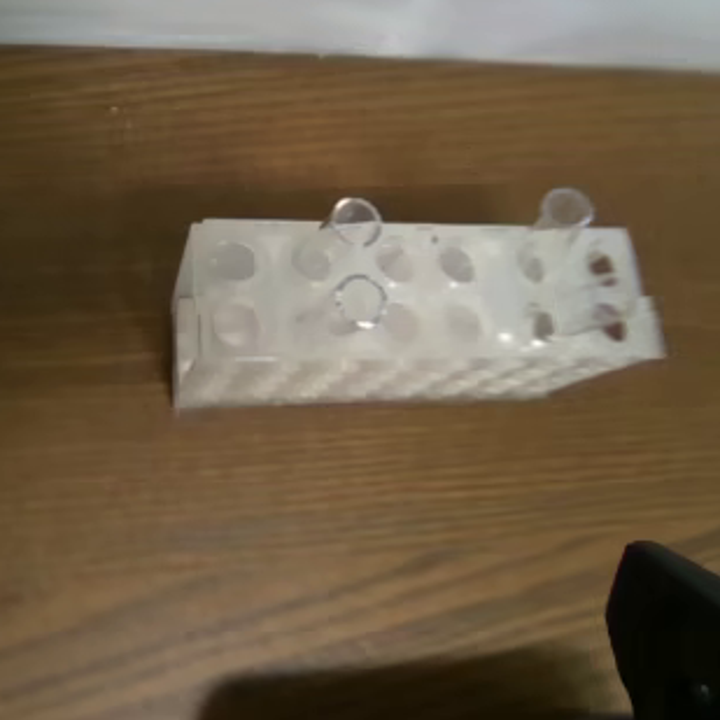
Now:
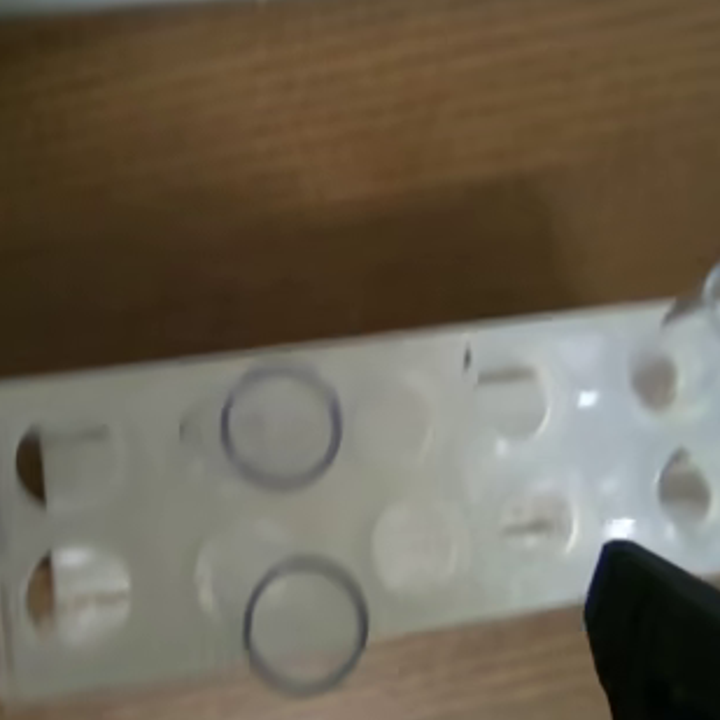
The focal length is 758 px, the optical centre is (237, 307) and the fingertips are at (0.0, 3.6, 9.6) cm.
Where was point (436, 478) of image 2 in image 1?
[419, 297]
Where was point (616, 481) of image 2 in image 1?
[508, 313]
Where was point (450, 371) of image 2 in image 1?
[426, 245]
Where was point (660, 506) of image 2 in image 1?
[532, 334]
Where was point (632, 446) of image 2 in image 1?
[517, 296]
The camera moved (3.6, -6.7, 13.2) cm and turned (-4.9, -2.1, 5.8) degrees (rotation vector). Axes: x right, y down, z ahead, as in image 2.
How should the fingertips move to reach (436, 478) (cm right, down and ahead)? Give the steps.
Match in image 1: (419, 297)
Lens distortion: small
With the camera's turn undone = (419, 297) rotated by (4.9, 2.1, -5.8) degrees = (445, 212)
Shift in y = 212 - 478 = -266 px
Pixels from centre = 212 - 307 = -95 px
Depth = (focal length * move down - pixels from centre * move ahead) / shift = (758 * (-6.7) - (-95) * 13.2) / (-266) = (-5078.6 - (-1254)) / (-266) = -3824.6 / (-266) = 14.4 cm
Right of the camera = (x - centre x) * depth / focal length = (436 - 237) * 14.4 / 758 = 3.8 cm
Down from the camera = (y - centre y) * depth / focal length = (478 - 307) * 14.4 / 758 = 3.2 cm
Offset = (right, down, depth) - fingertips = (3.8, 3.2, 14.4) - (0.0, 3.6, 9.6) = (3.8, -0.4, 4.8) cm
Would the fingertips close on that exact spot? no
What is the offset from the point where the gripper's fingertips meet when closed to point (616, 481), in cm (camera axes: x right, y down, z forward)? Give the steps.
Match in image 1: (508, 313)
Lens distortion: small
With the camera's turn undone = (508, 313) rotated by (4.9, 2.1, -5.8) degrees = (537, 218)
Shift in y = 218 - 481 = -263 px
Pixels from centre = 218 - 307 = -89 px
Depth = (focal length * move down - pixels from centre * move ahead) / shift = (758 * (-6.7) - (-89) * 13.2) / (-263) = (-5078.6 - (-1174.8)) / (-263) = -3903.8 / (-263) = 14.8 cm
Right of the camera = (x - centre x) * depth / focal length = (616 - 237) * 14.8 / 758 = 7.4 cm
Down from the camera = (y - centre y) * depth / focal length = (481 - 307) * 14.8 / 758 = 3.4 cm
Offset = (right, down, depth) - fingertips = (7.4, 3.4, 14.8) - (0.0, 3.6, 9.6) = (7.4, -0.2, 5.2) cm
Would the fingertips close on that exact spot? no
